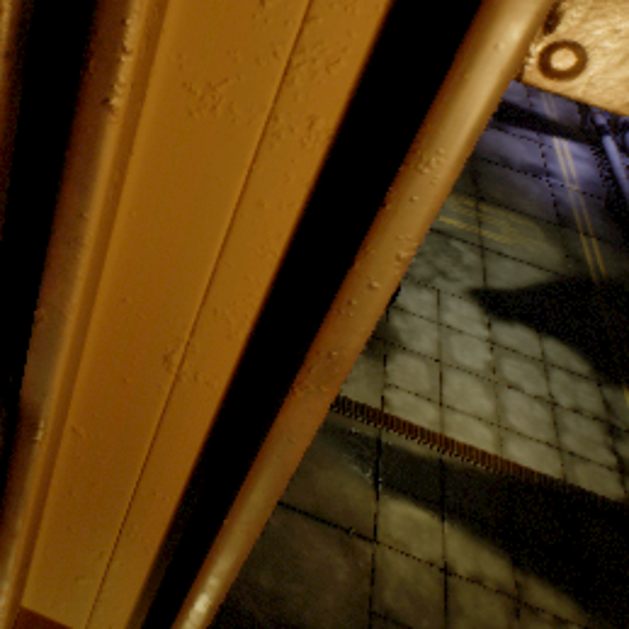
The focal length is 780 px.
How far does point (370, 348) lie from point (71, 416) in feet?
31.2

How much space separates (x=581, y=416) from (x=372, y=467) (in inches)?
134

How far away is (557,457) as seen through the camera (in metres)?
11.0

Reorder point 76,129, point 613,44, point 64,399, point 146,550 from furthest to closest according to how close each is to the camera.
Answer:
1. point 146,550
2. point 613,44
3. point 64,399
4. point 76,129

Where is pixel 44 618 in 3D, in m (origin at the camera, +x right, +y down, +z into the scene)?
(-0.78, 0.84, 2.31)

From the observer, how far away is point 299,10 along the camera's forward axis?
1045 mm

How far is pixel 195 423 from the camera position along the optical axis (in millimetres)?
1656

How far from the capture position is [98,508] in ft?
6.28

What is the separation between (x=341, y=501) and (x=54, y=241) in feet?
27.7

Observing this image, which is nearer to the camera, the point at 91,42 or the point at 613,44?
the point at 91,42

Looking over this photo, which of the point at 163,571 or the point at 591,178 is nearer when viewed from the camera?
the point at 163,571

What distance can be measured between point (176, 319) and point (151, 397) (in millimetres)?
233

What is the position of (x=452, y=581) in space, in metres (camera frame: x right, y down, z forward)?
(1.26, 2.60, 9.21)

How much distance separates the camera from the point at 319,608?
840cm

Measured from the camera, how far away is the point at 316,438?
9.78 metres

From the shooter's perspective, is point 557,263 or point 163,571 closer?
point 163,571

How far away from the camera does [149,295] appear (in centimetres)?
144

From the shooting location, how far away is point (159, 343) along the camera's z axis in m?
1.52

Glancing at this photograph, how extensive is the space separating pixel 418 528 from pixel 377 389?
1.81 meters

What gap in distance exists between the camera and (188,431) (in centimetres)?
167

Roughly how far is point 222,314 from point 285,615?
24.0ft

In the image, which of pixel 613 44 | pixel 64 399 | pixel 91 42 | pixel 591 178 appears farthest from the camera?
pixel 591 178

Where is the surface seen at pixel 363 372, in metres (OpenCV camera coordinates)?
(0.52, 0.66, 10.79)
